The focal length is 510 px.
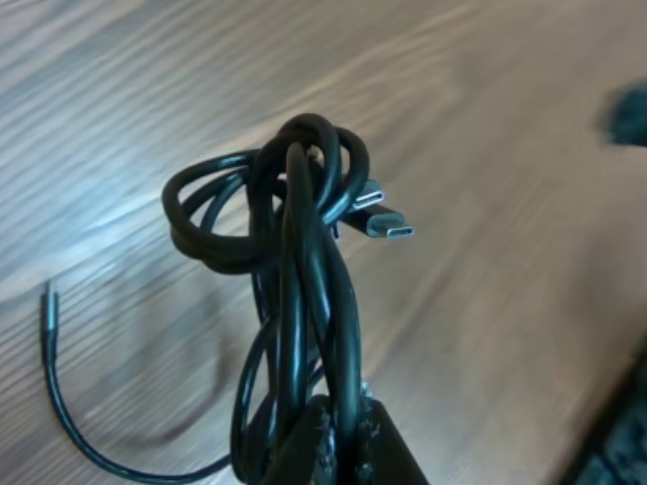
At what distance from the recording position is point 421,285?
38.3cm

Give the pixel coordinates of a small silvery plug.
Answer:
(383, 229)

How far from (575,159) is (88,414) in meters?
0.45

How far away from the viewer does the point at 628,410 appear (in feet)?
1.39

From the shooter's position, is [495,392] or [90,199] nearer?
[90,199]

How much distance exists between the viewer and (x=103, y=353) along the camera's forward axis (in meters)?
0.29

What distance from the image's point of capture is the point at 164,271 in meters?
0.31

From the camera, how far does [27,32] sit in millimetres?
300

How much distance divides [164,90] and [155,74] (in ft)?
0.04

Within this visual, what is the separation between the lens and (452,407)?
1.242ft

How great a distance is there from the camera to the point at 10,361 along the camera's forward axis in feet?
0.90

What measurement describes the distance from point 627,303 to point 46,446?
485mm

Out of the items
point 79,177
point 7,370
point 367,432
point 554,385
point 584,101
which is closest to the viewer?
point 367,432

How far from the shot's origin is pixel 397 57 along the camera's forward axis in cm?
40.5

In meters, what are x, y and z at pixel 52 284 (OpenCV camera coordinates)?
(-0.147, 0.023, 0.286)

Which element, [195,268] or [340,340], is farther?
[195,268]

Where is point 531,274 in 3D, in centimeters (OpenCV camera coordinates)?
(17.9, 2.8, 42.9)

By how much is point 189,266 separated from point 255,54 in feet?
0.50
